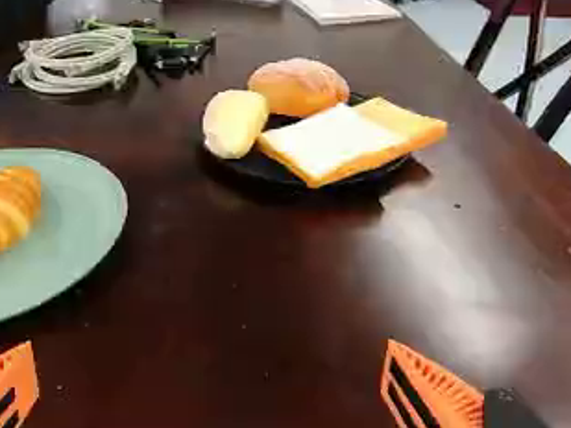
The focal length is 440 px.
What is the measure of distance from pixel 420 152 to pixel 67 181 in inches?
15.85

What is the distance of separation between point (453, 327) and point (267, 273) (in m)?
0.145

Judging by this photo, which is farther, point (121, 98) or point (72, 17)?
point (72, 17)

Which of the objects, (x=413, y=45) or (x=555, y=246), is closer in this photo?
(x=555, y=246)

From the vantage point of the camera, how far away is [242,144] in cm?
47.7

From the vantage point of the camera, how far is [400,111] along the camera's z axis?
56.7 centimetres

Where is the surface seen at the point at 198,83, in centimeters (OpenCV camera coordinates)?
(-13.4, -19.7, 68.3)

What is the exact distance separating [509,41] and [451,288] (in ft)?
12.367

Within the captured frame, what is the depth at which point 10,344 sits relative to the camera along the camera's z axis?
27.8 centimetres

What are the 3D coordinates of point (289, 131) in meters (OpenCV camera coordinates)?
(0.002, -0.089, 0.507)

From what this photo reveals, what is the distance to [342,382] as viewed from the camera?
0.295 m

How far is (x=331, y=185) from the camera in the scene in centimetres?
47.2

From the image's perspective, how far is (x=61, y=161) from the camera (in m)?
0.451

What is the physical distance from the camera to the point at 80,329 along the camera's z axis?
0.297 metres

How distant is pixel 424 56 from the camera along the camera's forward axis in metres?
0.845

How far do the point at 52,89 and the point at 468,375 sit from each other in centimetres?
62.0

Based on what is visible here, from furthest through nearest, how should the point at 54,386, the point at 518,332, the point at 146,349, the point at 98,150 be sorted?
1. the point at 98,150
2. the point at 518,332
3. the point at 146,349
4. the point at 54,386

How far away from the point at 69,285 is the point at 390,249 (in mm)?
274

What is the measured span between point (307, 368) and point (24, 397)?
0.191 m

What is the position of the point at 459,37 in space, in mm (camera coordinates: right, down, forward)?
(1241, -1275, 3646)

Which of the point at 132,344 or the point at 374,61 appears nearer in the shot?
the point at 132,344

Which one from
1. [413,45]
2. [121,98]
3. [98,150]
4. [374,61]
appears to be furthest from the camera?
[413,45]

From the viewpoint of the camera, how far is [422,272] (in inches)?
15.46
